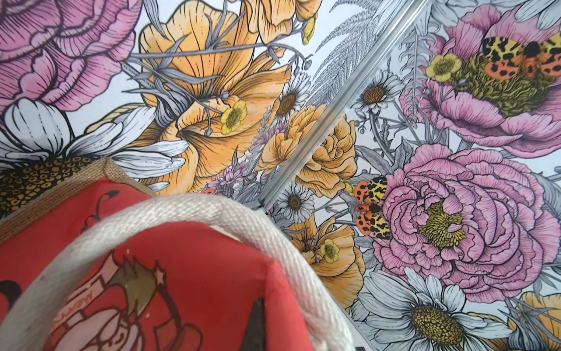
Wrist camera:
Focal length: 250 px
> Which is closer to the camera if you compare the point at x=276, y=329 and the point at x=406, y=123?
the point at x=276, y=329
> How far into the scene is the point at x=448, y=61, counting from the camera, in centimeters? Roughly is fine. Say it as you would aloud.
fifty-eight centimetres
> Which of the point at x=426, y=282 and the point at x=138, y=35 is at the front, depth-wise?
the point at x=138, y=35
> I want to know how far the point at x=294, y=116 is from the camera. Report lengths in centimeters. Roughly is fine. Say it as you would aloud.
fifty-nine centimetres
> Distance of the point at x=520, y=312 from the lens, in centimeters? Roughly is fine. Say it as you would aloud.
fifty-five centimetres
